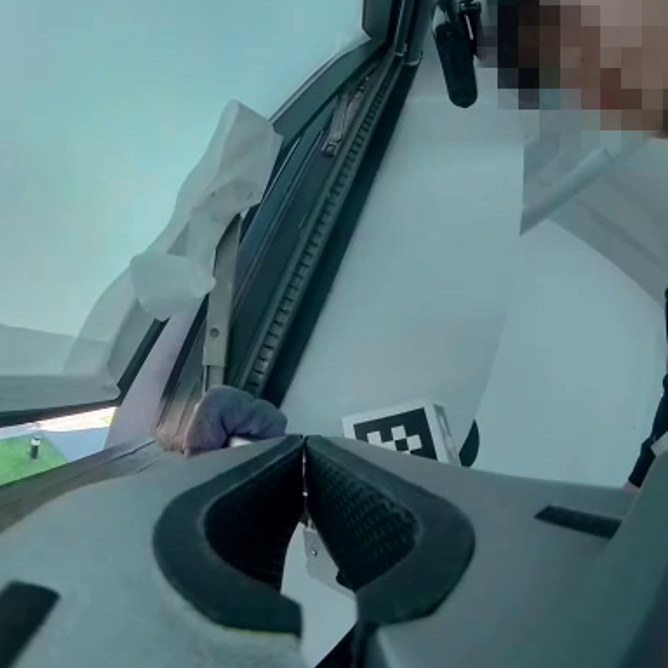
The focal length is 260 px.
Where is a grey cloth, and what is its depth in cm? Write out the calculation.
Position in the image: (225, 411)
Endpoints: (188, 424), (272, 406)
Span in pixels = √((272 − 188)² + (424 − 406)²) = 86 px
Real span ≈ 8.2 cm
Depth = focal length × real span ÷ span in pixels = 260 × 8.2 ÷ 86 = 24.8 cm
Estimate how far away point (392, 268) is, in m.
0.353
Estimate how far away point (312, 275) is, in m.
0.336
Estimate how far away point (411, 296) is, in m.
0.340
